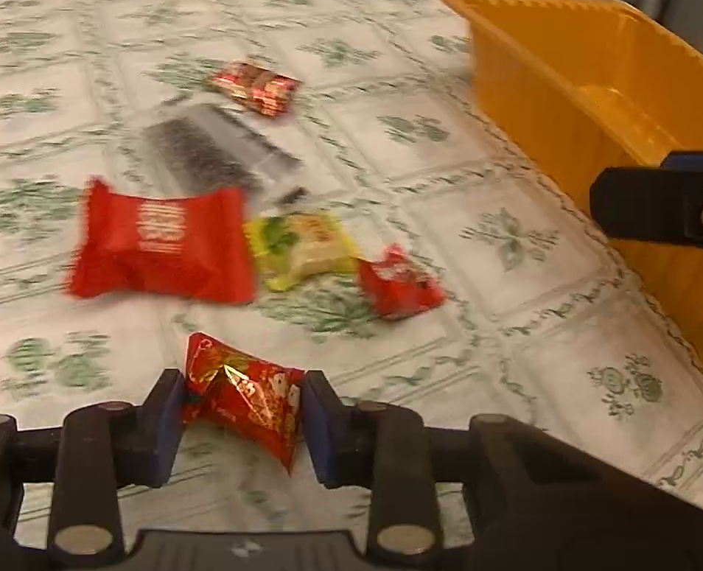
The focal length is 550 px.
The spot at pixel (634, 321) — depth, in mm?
In camera coordinates, the spot at pixel (634, 321) has a depth of 230 millimeters.
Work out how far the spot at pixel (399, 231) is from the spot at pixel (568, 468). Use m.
In the real scene, the spot at pixel (399, 231) and the spot at pixel (568, 468) are separated by 0.165 meters, point to point.
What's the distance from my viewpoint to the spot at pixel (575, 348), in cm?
From the viewpoint of this photo, the spot at pixel (575, 348) is 21.4 centimeters away.
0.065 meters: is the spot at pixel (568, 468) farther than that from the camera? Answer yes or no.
yes
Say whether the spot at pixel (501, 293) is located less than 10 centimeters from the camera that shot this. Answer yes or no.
no
